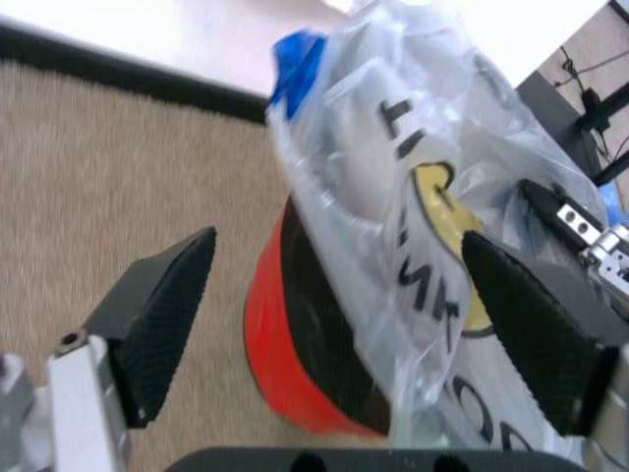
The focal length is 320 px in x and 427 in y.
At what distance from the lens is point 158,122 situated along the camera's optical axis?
487 mm

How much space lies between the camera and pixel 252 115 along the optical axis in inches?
22.14

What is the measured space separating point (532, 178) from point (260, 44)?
37.3cm

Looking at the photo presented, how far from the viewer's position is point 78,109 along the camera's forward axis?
0.44 meters

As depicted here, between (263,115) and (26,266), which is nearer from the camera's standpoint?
(26,266)

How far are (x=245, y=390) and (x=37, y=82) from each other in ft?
1.37

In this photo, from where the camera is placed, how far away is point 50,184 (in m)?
0.39

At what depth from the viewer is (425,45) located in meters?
0.19

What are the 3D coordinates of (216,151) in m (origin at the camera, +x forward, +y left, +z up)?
(0.523, 0.158, 0.105)

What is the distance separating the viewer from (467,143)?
0.25 meters

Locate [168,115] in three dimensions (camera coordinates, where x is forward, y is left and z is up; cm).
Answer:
(49.7, 22.6, 14.3)

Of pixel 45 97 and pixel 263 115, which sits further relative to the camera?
pixel 263 115

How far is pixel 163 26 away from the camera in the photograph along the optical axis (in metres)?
0.42

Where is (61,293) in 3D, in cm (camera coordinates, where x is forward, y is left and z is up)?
(36.6, 29.2, -4.9)

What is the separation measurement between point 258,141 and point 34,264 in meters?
0.34

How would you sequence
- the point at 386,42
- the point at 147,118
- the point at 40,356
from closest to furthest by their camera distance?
the point at 386,42 < the point at 40,356 < the point at 147,118

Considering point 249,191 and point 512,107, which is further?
point 249,191

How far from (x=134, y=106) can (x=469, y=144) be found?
0.46m

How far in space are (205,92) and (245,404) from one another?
0.36 m

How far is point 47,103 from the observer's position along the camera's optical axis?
420mm

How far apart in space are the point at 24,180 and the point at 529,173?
543 mm

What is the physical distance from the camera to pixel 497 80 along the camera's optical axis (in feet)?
0.84

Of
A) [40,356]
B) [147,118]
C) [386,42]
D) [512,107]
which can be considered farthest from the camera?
[147,118]
